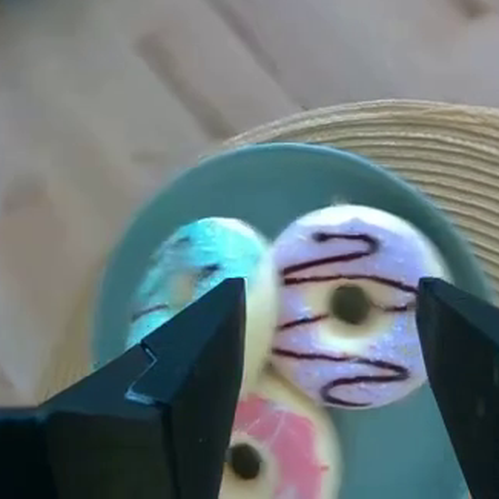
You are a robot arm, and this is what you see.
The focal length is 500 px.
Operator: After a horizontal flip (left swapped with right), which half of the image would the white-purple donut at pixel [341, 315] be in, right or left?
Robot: left
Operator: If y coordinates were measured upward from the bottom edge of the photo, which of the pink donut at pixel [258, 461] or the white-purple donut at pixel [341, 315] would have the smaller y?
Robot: the pink donut
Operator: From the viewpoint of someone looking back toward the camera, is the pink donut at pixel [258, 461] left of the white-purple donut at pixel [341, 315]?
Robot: no
